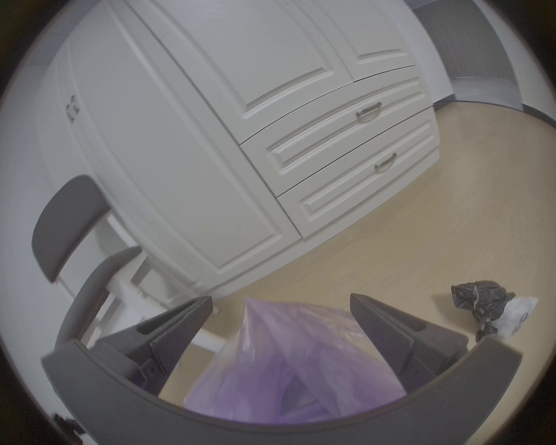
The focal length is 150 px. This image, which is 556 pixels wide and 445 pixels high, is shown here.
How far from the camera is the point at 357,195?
1.543ft

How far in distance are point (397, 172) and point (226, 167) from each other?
0.590 metres

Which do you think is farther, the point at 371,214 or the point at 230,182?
the point at 371,214

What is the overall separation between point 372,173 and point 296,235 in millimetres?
342

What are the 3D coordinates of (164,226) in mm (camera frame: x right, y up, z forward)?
(-379, -10, 427)

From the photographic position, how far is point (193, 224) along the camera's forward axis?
0.442 metres

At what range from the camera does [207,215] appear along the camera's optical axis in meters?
0.437

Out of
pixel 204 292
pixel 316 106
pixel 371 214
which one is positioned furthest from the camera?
pixel 204 292

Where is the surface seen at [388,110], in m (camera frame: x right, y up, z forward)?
(0.363, 0.369, 0.346)

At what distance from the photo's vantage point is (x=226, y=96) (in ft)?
0.975

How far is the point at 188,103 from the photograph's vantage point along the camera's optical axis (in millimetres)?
286

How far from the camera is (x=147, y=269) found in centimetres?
40.4

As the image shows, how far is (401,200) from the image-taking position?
47.4 centimetres

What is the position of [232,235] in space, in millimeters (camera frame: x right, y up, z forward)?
(-151, -42, 483)

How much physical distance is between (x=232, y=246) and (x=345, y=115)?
0.542m

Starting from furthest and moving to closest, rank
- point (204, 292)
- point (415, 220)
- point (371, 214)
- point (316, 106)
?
point (204, 292) > point (371, 214) > point (415, 220) > point (316, 106)

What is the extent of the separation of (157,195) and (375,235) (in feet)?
2.329

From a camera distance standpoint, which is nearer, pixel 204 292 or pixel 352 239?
pixel 352 239

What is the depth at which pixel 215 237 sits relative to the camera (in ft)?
1.566

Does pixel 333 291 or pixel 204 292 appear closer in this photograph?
pixel 333 291

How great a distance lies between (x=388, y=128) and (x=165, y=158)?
2.272ft

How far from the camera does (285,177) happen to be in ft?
1.360

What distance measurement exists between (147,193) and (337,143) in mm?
593
